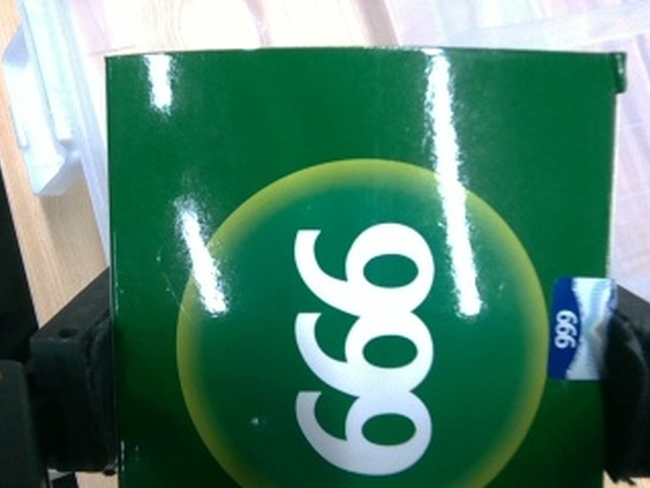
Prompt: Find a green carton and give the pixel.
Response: column 360, row 265

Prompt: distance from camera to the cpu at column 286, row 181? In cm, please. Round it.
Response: No cpu in view, so I can't say.

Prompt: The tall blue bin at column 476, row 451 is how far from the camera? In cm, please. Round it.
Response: This image doesn't seem to have a tall blue bin in it.

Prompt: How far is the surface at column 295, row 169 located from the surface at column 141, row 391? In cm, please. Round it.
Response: ~4 cm.

